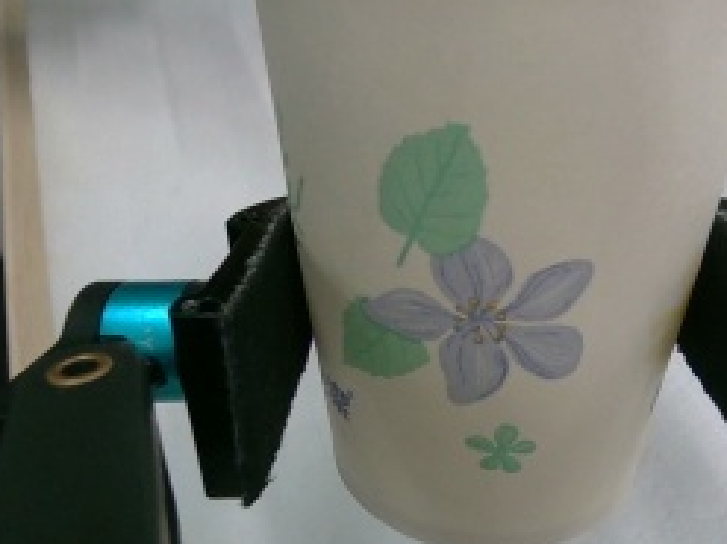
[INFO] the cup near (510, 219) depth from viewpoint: 6.8 centimeters.
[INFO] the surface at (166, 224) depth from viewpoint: 23.8 centimeters.
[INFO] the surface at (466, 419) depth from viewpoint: 8.4 centimeters.
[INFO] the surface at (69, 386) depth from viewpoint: 6.7 centimeters.
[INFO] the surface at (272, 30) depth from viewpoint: 7.4 centimeters.
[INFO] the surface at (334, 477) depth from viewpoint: 16.7 centimeters.
